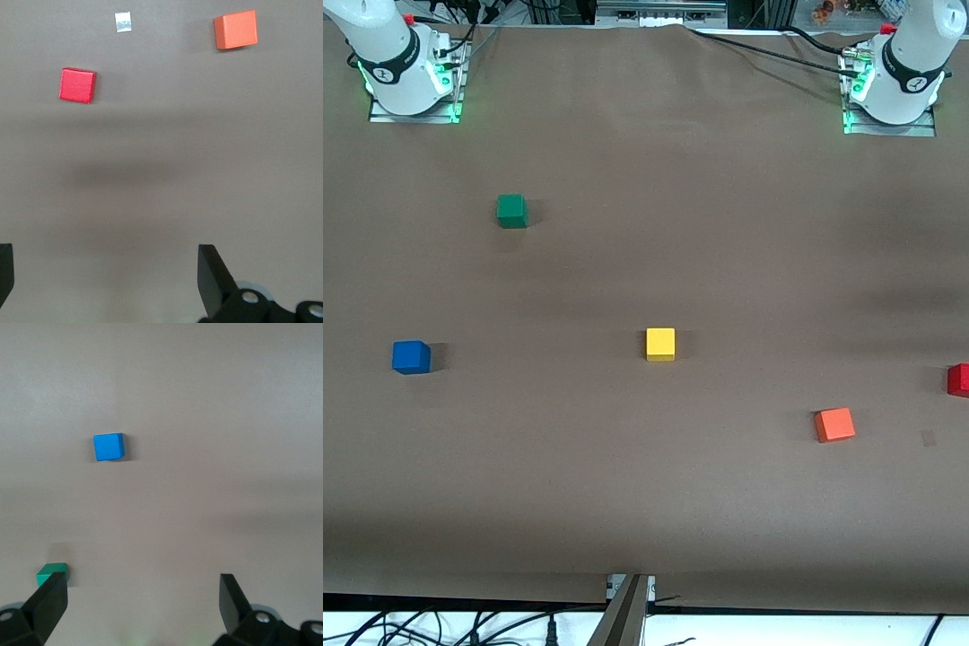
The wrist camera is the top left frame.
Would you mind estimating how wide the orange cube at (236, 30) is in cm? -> approx. 6.3 cm
